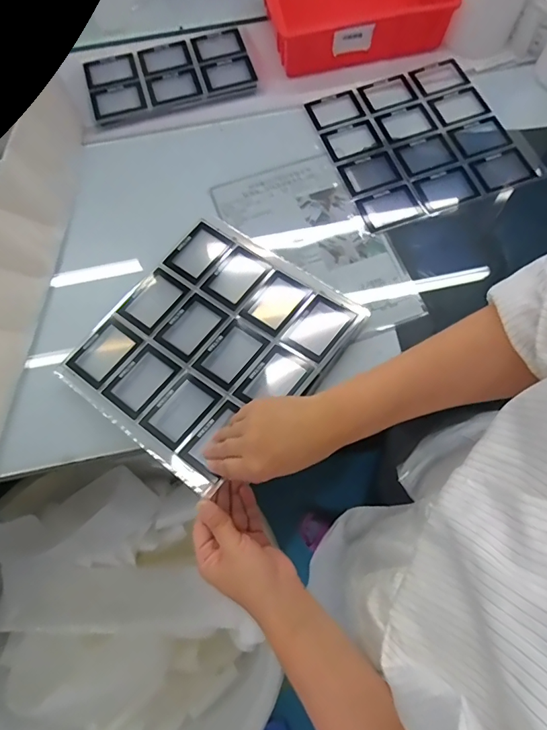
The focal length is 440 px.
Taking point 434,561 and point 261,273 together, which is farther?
point 261,273

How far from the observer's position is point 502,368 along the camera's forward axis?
35.2 cm

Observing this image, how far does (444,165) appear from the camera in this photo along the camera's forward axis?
2.229 feet

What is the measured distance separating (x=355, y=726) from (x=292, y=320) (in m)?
0.407

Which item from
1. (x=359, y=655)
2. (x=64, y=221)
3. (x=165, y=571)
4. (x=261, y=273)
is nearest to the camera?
(x=359, y=655)

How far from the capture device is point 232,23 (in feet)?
2.575

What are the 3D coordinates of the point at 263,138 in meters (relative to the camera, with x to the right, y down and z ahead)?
(-0.016, -0.379, 0.743)

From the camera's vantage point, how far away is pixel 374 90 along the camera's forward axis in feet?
2.402

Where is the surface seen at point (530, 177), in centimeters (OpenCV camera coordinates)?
(39.1, -28.6, 67.5)

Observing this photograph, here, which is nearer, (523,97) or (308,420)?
(308,420)

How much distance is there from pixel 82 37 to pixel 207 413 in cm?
73.7

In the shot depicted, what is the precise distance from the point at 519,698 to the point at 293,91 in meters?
0.819

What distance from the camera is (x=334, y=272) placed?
0.628 metres

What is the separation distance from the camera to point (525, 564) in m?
0.226

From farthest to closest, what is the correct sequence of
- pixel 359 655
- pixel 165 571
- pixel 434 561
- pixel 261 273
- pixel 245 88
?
pixel 165 571
pixel 245 88
pixel 261 273
pixel 359 655
pixel 434 561

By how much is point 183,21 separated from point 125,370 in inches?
26.86

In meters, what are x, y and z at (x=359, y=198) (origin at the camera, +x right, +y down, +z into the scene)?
(0.130, -0.250, 0.666)

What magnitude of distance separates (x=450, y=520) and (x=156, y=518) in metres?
0.696

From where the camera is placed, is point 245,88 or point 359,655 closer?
point 359,655

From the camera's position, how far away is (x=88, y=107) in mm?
722

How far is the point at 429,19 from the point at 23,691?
1252 mm

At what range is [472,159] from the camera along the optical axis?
26.87 inches

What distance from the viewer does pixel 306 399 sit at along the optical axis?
41.8 cm
